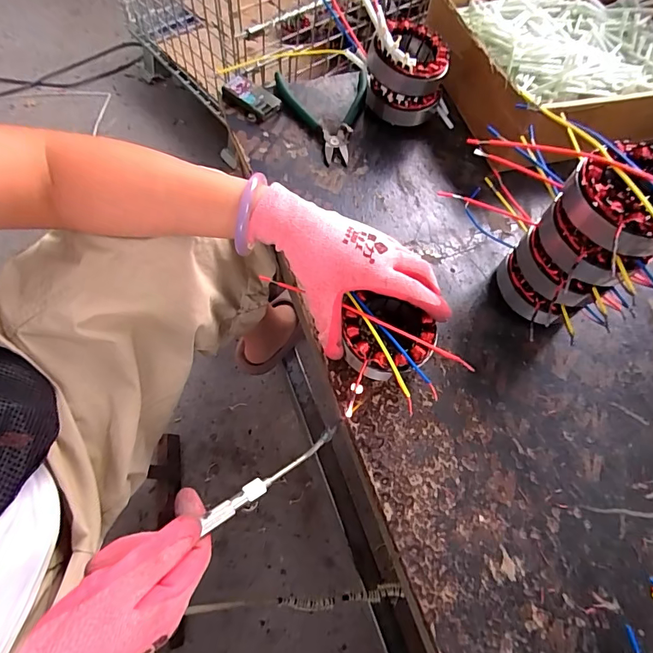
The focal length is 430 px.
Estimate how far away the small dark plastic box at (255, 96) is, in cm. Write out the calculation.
Endpoints: (225, 83), (275, 113)
Real span ≈ 7.1 cm
Span in pixels = √((275 − 225)² + (113 − 83)²) = 58 px
Distance from the camera = focal length × real span ÷ span in pixels = 430 × 7.1 ÷ 58 = 52.6 cm
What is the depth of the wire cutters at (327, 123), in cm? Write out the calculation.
Endpoints: (327, 75), (327, 167)
Real span ≈ 11.1 cm
Span in pixels = 167 − 75 = 92 px
Distance from the camera = focal length × real span ÷ span in pixels = 430 × 11.1 ÷ 92 = 51.9 cm
